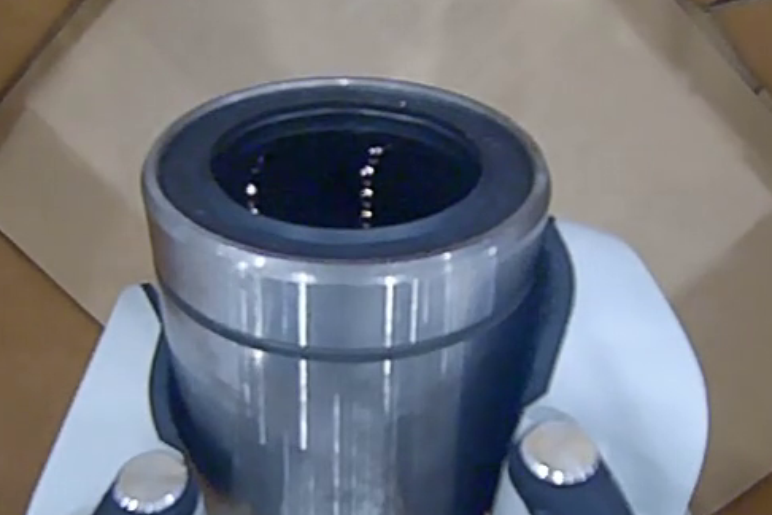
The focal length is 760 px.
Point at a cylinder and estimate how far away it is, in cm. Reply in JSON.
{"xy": [343, 255], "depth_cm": 8.1}
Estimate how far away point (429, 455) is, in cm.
9.6
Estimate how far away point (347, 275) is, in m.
0.080
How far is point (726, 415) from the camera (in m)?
0.272
